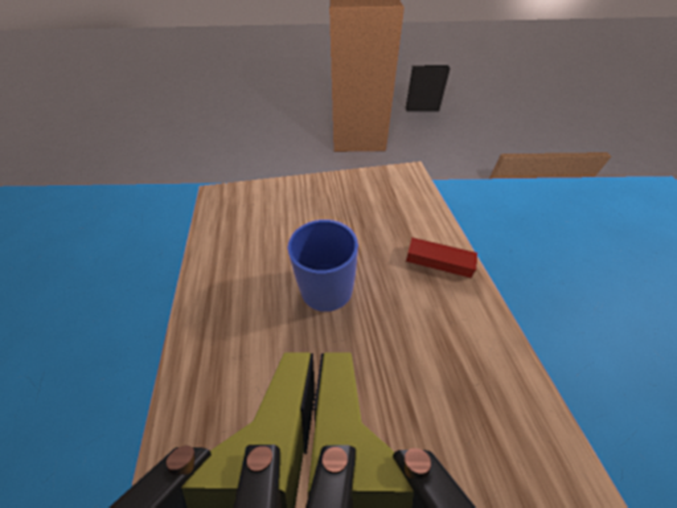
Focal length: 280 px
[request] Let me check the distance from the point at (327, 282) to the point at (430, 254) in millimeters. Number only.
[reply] 130
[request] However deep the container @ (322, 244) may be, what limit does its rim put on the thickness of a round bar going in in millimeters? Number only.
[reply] 55
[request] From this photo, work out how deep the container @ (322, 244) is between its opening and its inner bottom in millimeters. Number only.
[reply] 62
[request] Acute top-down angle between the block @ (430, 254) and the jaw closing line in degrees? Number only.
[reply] 19
